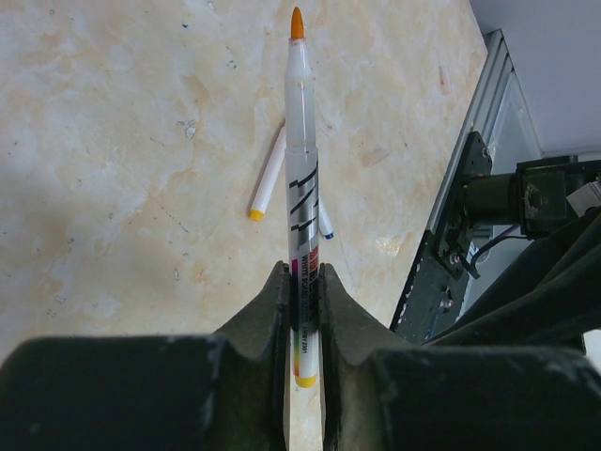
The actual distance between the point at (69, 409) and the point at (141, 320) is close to 18.8 cm.
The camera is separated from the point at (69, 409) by 3.1 cm.
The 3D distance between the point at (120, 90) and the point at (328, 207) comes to 17.1 cm.
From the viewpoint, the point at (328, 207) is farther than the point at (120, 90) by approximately 11.1 cm.
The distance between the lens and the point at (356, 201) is 33.1 cm.
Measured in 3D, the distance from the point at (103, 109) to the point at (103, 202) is 4.8 cm.
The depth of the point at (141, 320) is 20.1 cm.
